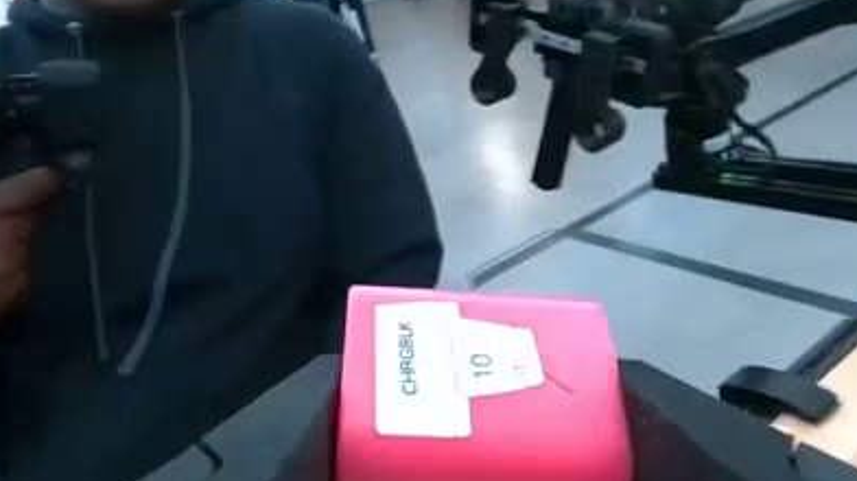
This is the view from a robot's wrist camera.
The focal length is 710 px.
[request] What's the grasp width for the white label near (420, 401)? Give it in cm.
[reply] Approximately 1.1 centimetres.
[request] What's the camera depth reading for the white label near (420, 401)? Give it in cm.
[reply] Approximately 9.2 centimetres.
